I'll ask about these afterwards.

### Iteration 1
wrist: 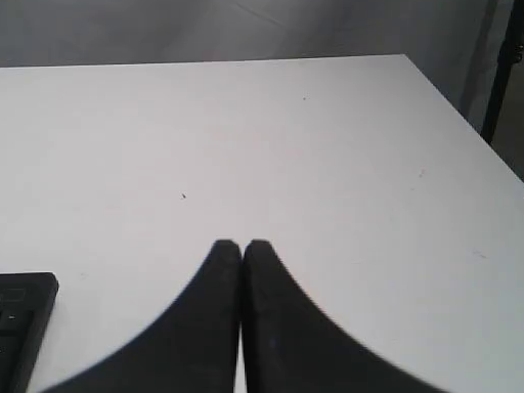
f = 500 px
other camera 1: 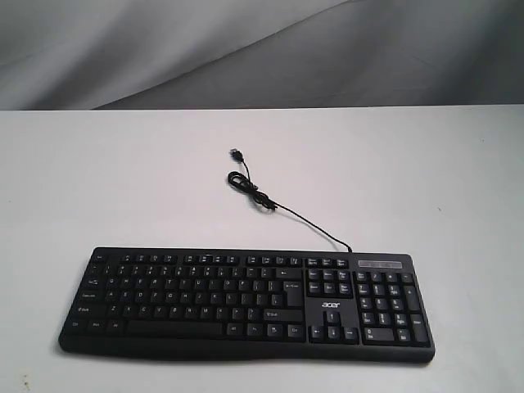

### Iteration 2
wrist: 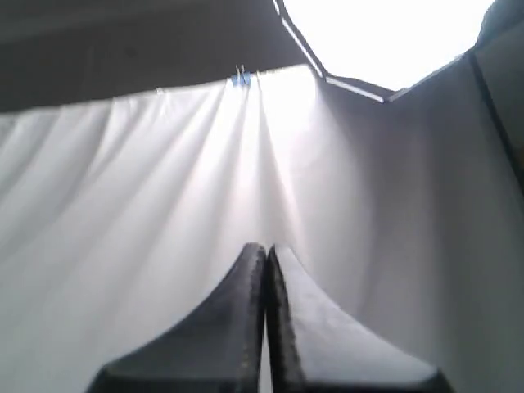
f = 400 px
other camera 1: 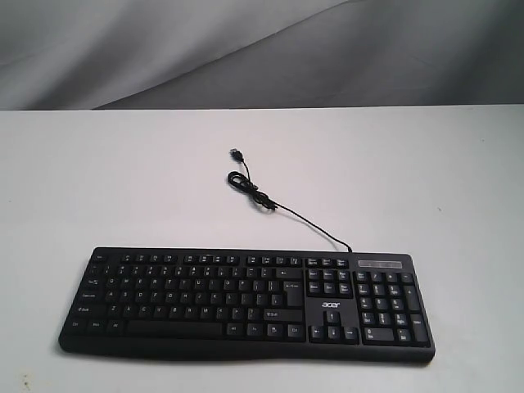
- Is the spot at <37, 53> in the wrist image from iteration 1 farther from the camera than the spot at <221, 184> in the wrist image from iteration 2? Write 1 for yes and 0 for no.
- 1
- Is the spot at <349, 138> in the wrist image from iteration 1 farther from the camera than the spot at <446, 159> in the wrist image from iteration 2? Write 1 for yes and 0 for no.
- 0
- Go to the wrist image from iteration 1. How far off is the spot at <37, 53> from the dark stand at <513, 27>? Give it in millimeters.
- 742 mm
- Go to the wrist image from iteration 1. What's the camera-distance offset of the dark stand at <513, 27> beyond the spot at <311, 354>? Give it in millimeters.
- 728 mm
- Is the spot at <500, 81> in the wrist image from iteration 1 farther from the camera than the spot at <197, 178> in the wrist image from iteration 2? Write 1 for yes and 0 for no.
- 1
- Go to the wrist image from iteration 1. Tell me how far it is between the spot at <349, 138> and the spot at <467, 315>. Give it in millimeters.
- 205 mm
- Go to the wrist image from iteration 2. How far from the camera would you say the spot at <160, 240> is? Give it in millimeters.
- 465 mm
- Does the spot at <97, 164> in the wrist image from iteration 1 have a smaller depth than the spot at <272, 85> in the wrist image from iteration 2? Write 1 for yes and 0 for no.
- 1
